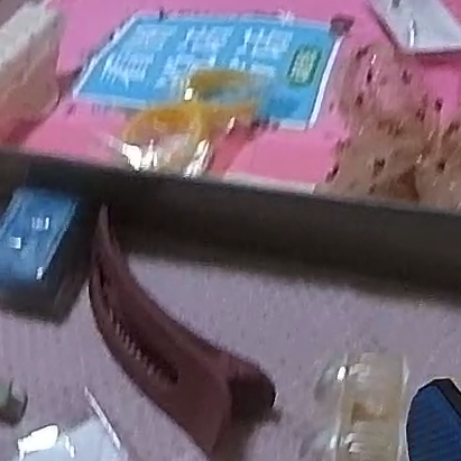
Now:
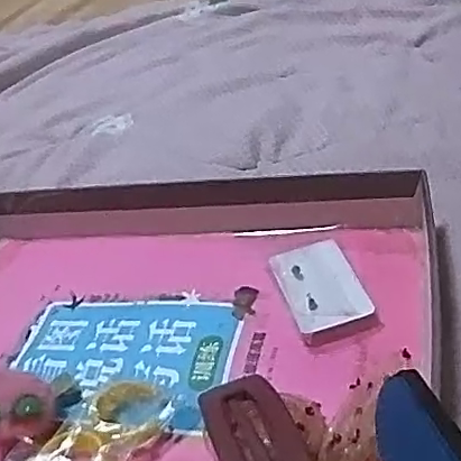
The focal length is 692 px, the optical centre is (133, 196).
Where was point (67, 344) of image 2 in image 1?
[155, 45]
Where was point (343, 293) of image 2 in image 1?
[444, 25]
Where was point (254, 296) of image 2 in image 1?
[351, 23]
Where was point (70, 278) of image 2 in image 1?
out of view
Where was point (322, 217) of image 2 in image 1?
out of view
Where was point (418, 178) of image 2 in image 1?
out of view
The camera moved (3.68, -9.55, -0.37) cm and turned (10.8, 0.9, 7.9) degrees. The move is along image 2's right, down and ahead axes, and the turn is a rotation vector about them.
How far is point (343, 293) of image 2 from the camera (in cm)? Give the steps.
In image 1: (444, 25)
Lens distortion: too large to triangulate
Depth by eye: about 34.1 cm
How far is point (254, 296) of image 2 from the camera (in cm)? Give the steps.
In image 1: (351, 23)
Lens distortion: too large to triangulate
Depth by eye: about 37.4 cm
